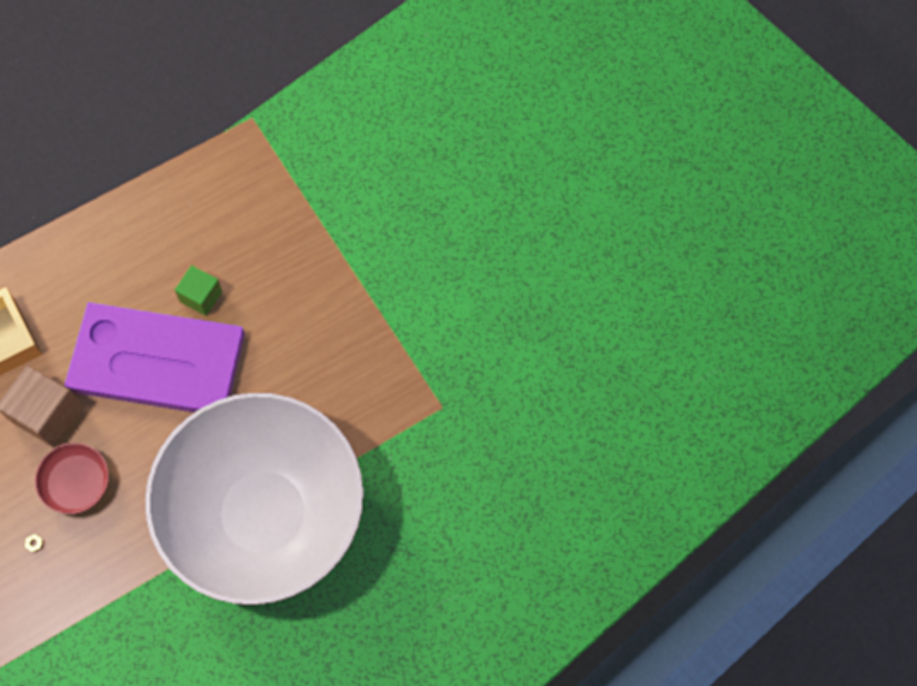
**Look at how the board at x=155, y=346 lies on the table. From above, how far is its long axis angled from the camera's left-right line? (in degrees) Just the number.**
9

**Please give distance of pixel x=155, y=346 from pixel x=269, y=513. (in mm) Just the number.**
198

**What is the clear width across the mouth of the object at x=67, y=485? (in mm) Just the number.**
65

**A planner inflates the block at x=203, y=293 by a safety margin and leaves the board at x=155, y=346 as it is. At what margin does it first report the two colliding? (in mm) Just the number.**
11

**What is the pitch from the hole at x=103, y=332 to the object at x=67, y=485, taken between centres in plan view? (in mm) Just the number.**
147

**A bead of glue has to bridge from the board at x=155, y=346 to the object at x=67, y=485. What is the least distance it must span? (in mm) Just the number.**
53

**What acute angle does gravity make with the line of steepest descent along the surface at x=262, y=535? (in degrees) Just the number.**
90

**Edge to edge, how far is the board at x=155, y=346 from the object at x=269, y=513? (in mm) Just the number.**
26

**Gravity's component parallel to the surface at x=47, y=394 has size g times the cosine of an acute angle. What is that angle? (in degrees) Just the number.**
90

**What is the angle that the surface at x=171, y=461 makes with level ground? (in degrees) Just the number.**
69

